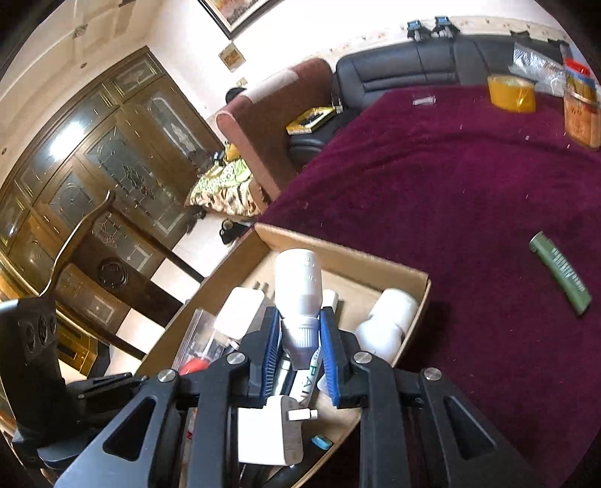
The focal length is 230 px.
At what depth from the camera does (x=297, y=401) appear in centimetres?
12.9

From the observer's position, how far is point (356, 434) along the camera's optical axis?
4.58 inches

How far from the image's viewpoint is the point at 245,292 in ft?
0.712

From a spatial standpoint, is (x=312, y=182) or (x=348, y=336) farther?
(x=312, y=182)

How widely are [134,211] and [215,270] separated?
9.624ft

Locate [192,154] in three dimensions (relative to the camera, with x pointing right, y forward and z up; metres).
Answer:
(-1.472, 2.727, 1.344)

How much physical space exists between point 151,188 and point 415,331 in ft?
10.395

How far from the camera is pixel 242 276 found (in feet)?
0.883

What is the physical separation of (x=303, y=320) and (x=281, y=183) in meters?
1.335

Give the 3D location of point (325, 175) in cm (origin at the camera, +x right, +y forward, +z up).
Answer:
(3.9, 32.8, 11.4)

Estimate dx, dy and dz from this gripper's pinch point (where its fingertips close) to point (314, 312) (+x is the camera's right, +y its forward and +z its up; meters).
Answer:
(0.007, -0.014, 0.006)

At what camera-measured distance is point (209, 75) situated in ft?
6.427

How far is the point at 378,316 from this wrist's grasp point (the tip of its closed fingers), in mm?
49

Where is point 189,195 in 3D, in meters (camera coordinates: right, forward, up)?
(-1.248, 2.353, 0.645)

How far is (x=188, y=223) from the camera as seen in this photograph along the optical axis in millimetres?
2832

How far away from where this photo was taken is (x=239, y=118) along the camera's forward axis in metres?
1.037

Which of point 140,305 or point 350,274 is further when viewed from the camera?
point 140,305

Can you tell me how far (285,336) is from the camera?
0.362 feet

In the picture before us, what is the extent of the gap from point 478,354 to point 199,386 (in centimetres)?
16.3

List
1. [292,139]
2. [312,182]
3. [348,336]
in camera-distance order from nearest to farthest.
[348,336] < [312,182] < [292,139]

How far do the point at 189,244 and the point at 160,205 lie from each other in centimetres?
78.0

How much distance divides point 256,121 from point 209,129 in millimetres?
2224

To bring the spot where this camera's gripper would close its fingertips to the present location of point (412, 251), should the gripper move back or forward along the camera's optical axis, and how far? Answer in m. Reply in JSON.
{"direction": "forward", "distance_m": 0.060}

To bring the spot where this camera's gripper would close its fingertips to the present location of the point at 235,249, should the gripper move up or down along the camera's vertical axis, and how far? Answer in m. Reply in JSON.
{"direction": "up", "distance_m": 0.040}

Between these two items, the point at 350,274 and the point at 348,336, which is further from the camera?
the point at 350,274

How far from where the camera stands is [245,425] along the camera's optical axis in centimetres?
10.8

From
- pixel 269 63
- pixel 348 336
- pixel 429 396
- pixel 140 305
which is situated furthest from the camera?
pixel 269 63
